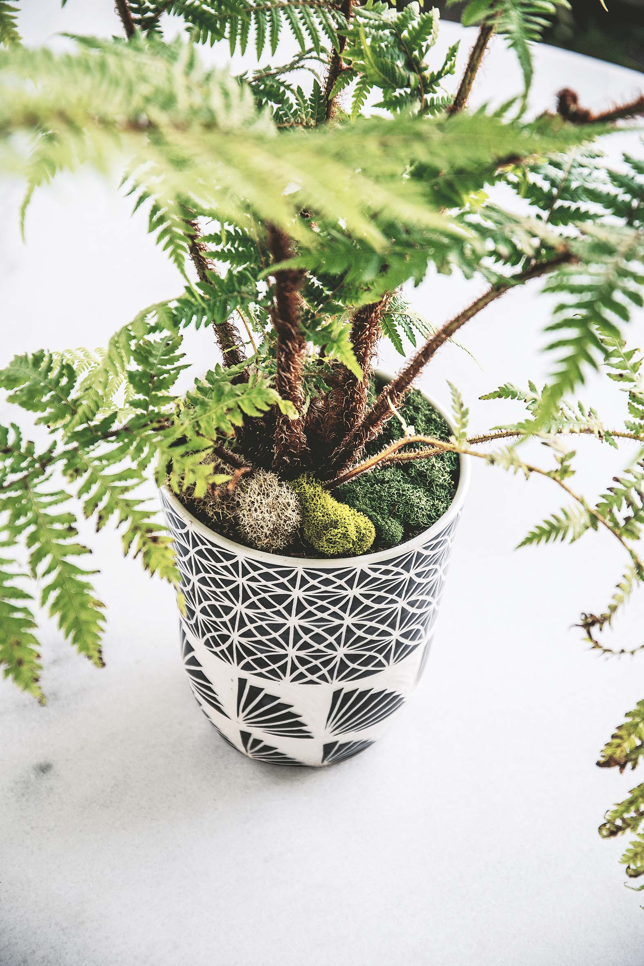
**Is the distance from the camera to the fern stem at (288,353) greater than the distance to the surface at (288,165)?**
yes

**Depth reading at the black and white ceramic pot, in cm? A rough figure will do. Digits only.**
39

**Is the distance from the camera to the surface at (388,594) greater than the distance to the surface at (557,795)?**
no

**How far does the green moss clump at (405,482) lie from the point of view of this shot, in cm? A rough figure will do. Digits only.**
44

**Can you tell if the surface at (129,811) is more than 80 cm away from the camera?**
no

